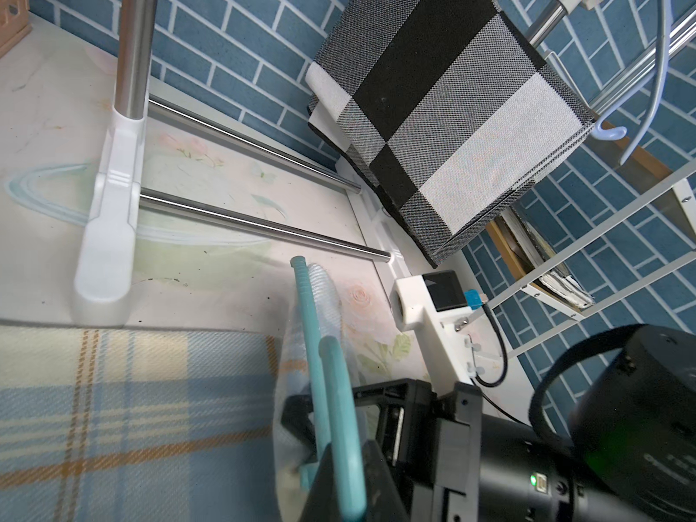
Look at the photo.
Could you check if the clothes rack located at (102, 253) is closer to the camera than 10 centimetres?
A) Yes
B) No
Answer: B
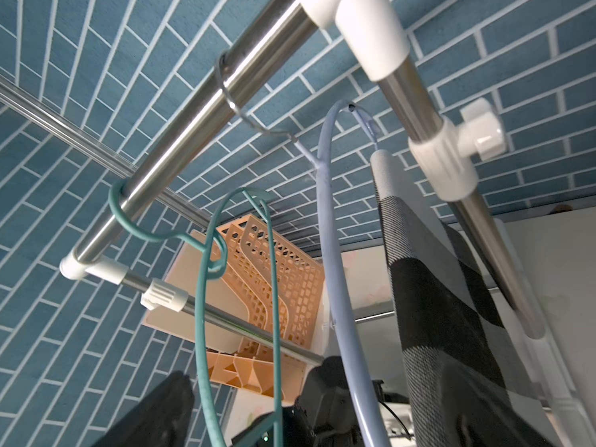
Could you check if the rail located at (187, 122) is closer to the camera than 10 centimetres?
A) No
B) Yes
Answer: A
